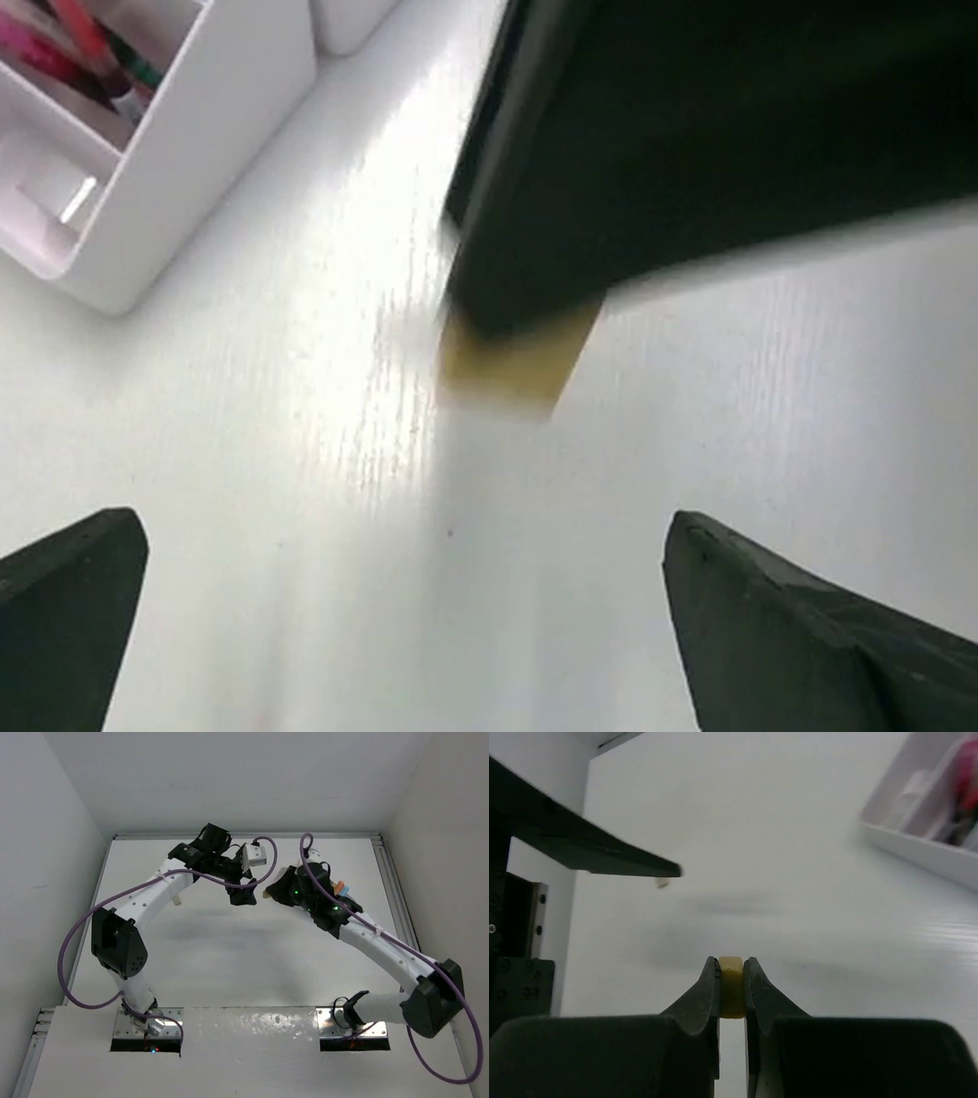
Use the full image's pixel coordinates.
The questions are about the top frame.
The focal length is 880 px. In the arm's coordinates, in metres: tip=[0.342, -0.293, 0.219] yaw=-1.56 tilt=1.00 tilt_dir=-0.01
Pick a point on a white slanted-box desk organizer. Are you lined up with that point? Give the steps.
White slanted-box desk organizer: at (190, 134)
Going straight down, the gripper lands at: (408, 534)
Offset right in the image ≈ -0.075 m
Offset up in the image ≈ 0.140 m
Image right, in the arm's axes = (cos(yaw), sin(yaw)) = (cos(-1.56), sin(-1.56)) = (0.011, -1.000)
Image up, in the arm's axes = (-sin(yaw), cos(yaw)) = (1.000, 0.011)
Move = offset right × image right + offset up × image up = -0.075 × (0.011, -1.000) + 0.140 × (1.000, 0.011) = (0.139, 0.077) m
Target = tip + move = (0.342, -0.293) + (0.139, 0.077) = (0.481, -0.216) m
Distance to move = √(0.139² + 0.077²) = 0.159 m
Lined up (within 0.02 m)? 0.159 ≥ 0.02, so no
